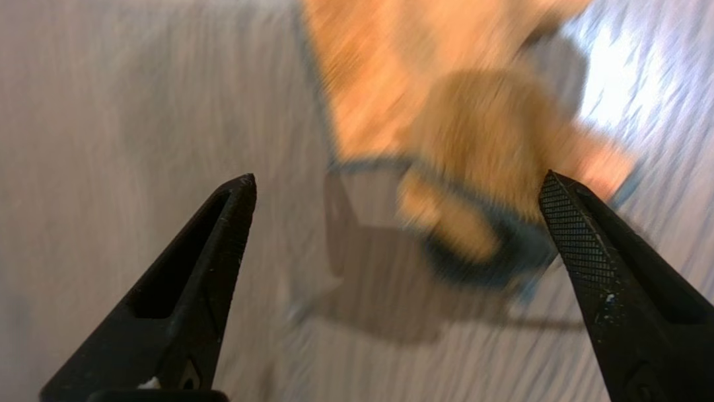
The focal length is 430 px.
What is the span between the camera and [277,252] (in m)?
0.242

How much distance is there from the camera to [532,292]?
21.0 cm

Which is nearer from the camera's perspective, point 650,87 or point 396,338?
point 650,87

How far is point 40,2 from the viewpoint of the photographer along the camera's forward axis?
0.765 ft

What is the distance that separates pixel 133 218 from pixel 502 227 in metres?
0.215

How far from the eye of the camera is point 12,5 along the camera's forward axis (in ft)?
0.785

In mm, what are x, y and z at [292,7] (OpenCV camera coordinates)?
(-30, -89, 197)

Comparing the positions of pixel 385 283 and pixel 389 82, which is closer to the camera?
pixel 389 82

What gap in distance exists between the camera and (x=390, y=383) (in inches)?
9.88

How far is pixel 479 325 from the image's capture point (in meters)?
0.224

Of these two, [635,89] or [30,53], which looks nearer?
[635,89]

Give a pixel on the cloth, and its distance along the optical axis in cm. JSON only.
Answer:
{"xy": [444, 98], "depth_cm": 18.6}

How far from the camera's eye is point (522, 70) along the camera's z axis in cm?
17.7

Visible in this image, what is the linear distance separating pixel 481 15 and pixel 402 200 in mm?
89

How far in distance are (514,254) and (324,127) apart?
112mm

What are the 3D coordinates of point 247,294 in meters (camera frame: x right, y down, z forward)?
(-0.066, 0.056, 0.258)

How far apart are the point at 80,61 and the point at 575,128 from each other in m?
0.258

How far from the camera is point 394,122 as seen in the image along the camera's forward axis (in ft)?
0.657
